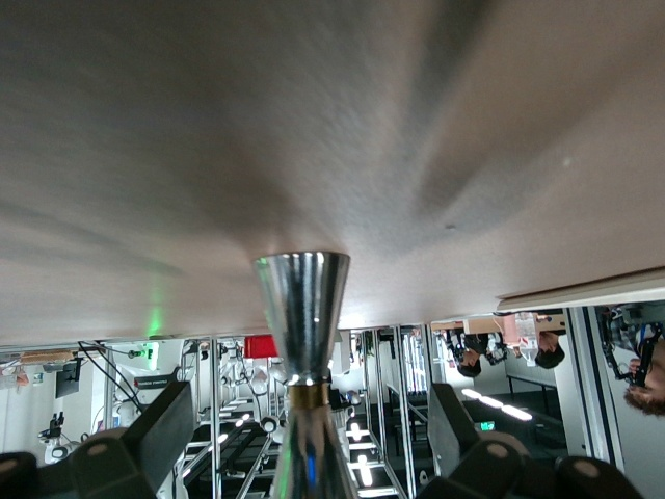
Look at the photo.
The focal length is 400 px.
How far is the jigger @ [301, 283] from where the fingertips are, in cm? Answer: Around 5.3 centimeters to the jigger @ [301, 283].
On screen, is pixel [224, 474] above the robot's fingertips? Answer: No.
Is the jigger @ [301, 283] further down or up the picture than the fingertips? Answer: In the picture, the jigger @ [301, 283] appears further up.
